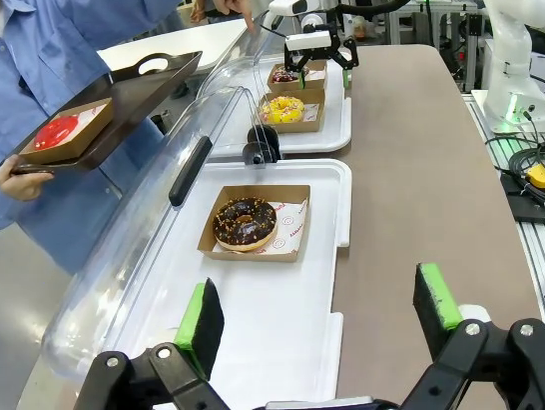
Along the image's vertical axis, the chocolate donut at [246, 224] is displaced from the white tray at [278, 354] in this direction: up.
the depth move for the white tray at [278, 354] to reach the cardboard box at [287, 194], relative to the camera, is farther
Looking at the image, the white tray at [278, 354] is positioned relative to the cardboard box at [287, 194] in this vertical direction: down.
